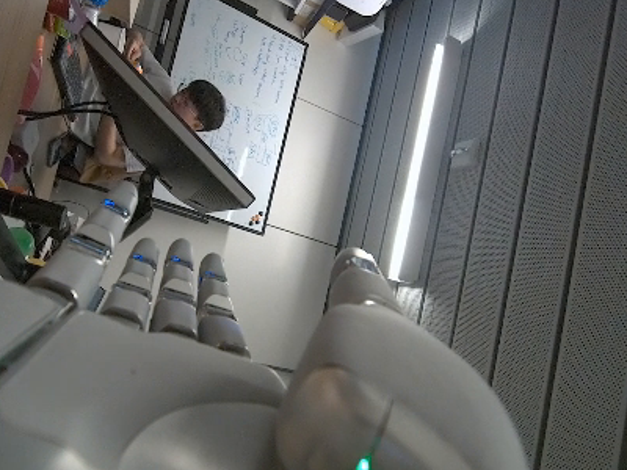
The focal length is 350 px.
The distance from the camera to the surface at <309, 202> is 2.53m.
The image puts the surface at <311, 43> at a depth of 2.58m.
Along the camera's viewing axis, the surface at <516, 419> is 1.36m out.
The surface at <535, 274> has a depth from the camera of 1.46m.
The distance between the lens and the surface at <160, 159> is 0.71m.
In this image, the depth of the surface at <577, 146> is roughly 1.46m.
